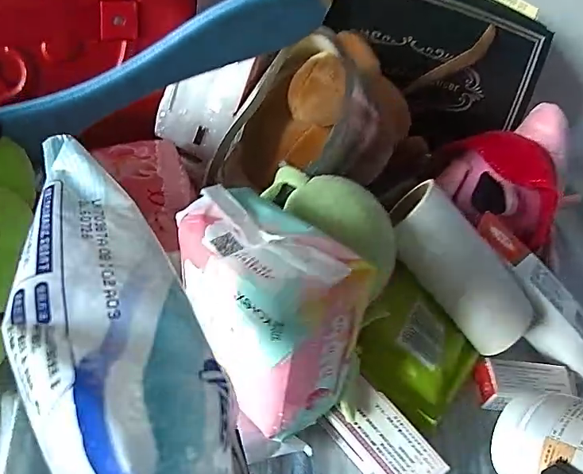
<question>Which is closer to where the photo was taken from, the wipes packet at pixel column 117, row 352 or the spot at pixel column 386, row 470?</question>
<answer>the wipes packet at pixel column 117, row 352</answer>
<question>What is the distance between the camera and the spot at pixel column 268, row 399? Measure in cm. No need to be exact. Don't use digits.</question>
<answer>eighteen centimetres</answer>
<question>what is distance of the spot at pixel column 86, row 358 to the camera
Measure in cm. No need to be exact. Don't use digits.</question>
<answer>six centimetres</answer>
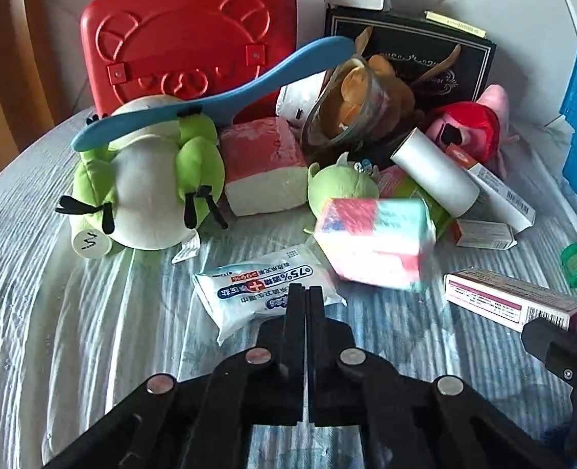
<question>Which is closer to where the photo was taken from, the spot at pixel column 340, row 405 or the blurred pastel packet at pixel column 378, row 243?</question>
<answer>the spot at pixel column 340, row 405</answer>
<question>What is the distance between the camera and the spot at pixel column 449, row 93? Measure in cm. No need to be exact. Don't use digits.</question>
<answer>forty-two centimetres</answer>
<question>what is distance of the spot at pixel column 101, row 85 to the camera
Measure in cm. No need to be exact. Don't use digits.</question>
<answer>thirty-three centimetres</answer>
